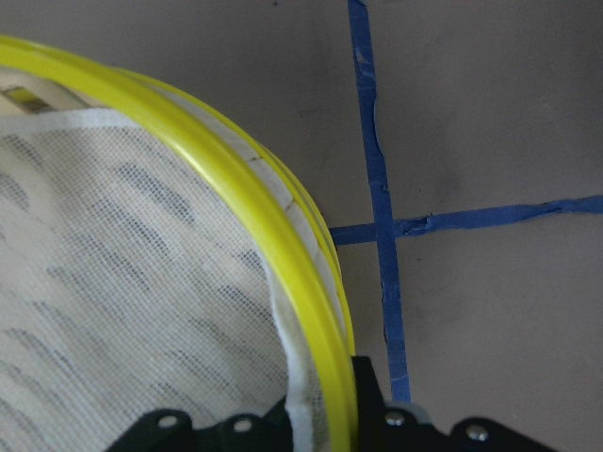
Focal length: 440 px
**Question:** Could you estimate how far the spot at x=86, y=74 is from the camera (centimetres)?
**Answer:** That's 11.4 centimetres.

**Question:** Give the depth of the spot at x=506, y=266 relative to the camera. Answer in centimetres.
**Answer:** 23.5 centimetres.

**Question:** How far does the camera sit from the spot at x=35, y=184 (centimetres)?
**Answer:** That's 16.9 centimetres.

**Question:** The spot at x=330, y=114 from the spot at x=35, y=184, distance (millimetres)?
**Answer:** About 141 millimetres.

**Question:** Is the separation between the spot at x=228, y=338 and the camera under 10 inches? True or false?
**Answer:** true

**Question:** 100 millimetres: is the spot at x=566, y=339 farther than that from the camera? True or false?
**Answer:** true

